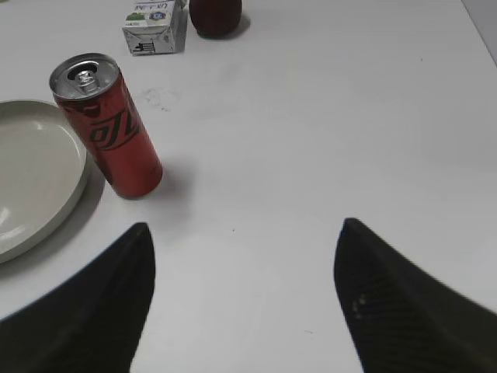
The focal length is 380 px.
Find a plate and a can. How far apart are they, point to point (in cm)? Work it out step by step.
Plate: pixel (74, 160), depth ≈ 41.4 cm
Can: pixel (109, 128), depth ≈ 31.2 cm
Offset in the image plane ≈ 7.8 cm
Depth offset = 41.4 - 31.2 = 10.2 cm
Distance = √(offset in the image plane² + depth offset²) = √(7.8² + 10.2²) = 12.8 cm
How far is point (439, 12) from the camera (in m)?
0.53
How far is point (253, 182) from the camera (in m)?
0.39
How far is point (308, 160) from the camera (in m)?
0.40
